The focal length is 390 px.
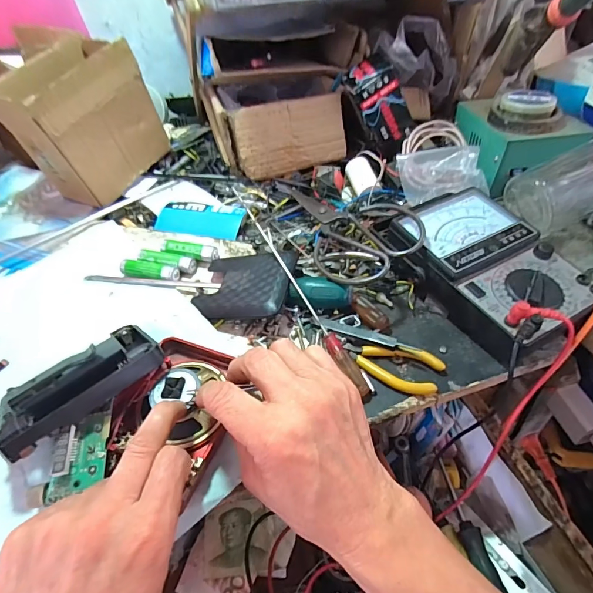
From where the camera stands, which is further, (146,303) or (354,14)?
(354,14)

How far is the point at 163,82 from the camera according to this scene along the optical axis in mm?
698

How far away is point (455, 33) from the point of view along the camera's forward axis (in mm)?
550

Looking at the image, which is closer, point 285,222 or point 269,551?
point 269,551

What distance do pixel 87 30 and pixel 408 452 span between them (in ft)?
2.502

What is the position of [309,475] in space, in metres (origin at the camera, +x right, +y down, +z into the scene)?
(0.007, 0.100, 0.218)

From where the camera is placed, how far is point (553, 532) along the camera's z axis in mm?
323

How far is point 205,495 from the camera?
269 mm

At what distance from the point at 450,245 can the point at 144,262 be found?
0.313 metres

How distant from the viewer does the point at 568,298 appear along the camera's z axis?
12.81 inches

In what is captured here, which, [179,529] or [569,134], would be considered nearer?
[179,529]

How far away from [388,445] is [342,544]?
24.8cm

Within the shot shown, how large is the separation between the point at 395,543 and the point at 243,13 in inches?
31.66

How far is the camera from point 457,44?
1.782ft

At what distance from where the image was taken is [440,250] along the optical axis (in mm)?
356

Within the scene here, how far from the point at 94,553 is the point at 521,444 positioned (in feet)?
1.781

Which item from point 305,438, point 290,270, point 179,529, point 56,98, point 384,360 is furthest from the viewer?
point 56,98

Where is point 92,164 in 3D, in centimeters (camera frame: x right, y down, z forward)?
(-24.8, -16.0, 47.3)

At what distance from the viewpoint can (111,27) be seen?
0.623 m

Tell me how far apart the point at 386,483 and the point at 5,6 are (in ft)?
2.661

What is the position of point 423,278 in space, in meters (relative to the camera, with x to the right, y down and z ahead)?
(0.118, -0.017, 0.363)

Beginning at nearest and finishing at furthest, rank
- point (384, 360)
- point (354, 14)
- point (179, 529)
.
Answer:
point (179, 529) < point (384, 360) < point (354, 14)

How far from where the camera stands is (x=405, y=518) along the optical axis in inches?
9.30
